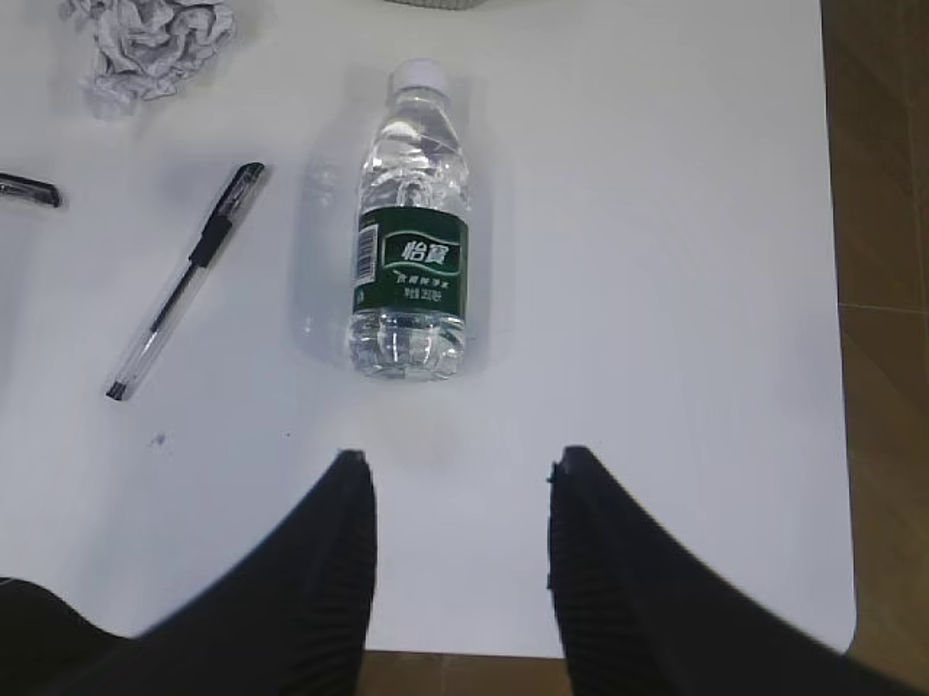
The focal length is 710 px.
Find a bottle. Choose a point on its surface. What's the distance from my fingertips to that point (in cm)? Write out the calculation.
Where the fingertips would meet: at (461, 470), depth ≈ 12.1 cm
Bottle: at (411, 245), depth ≈ 35.8 cm
Ahead = object depth − fingertip depth = 35.8 − 12.1 = 23.7 cm
Right of the fingertips ≈ -2.7 cm
Down from the fingertips ≈ -6.3 cm
Straight-line distance = √(ahead² + right² + down²) = √(23.7² + (-2.7)² + (-6.3)²) = 24.7 cm
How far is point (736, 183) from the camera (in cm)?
45.6
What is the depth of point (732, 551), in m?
0.402
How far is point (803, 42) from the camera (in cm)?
48.8
